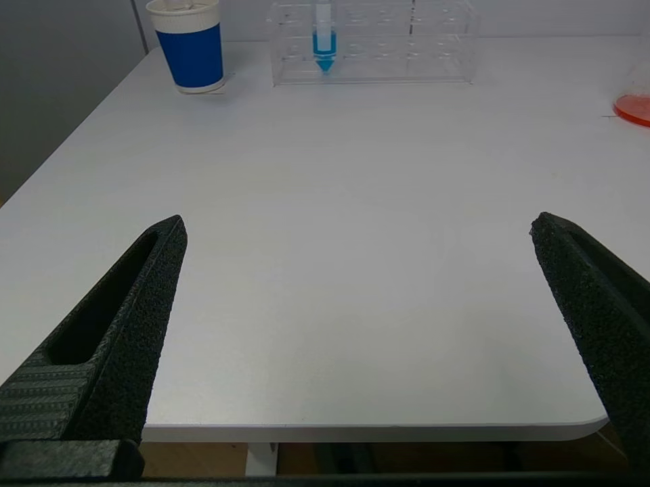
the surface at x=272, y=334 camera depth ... 260 mm
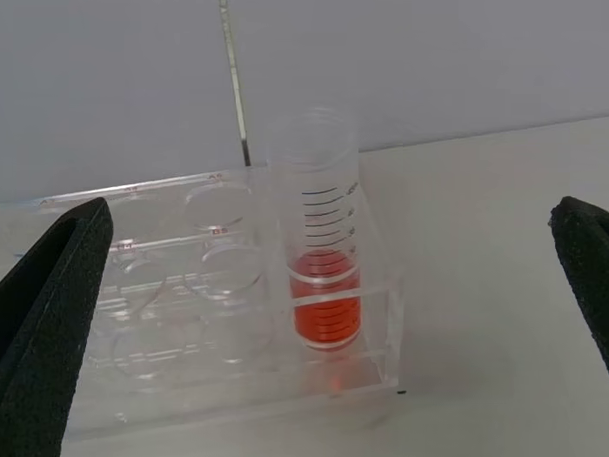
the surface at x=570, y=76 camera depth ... 379 mm
